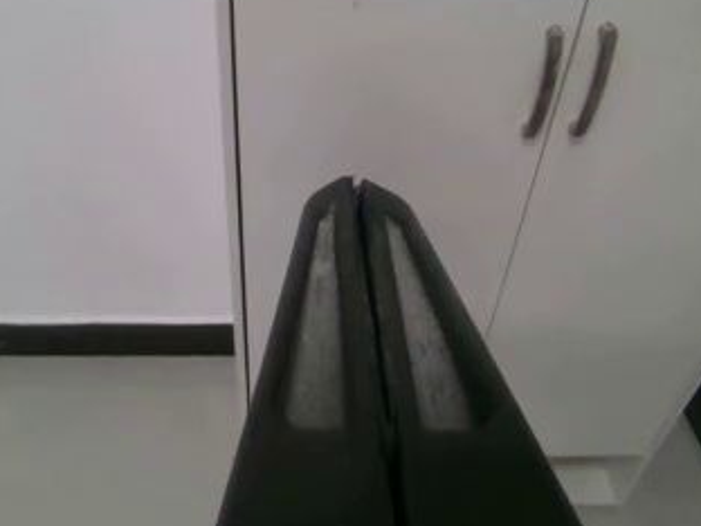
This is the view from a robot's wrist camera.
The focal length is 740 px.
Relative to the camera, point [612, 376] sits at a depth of 78.8 cm.
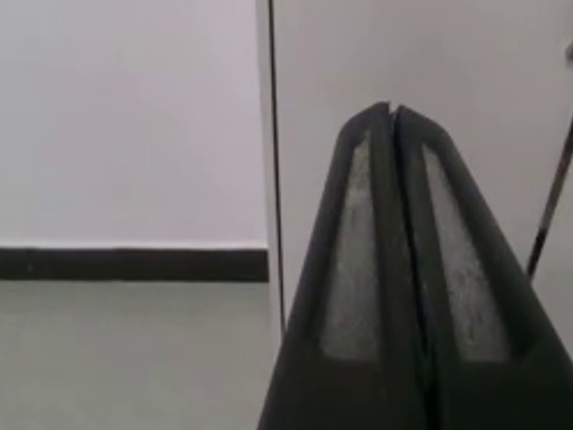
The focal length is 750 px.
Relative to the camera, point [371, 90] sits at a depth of 54.5 cm.
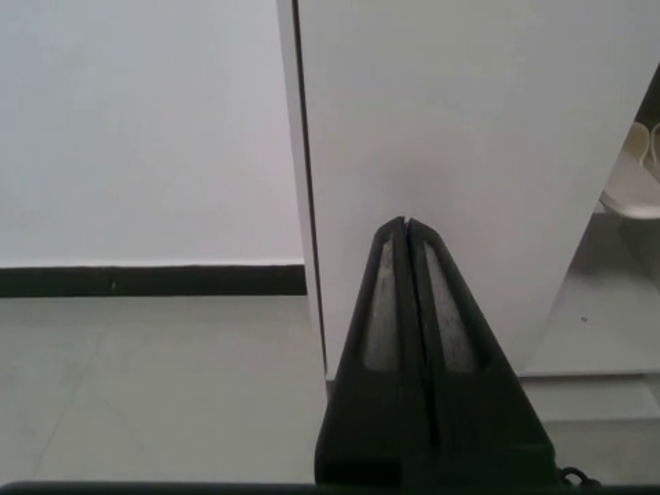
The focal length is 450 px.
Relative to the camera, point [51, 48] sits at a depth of 55.1 cm.
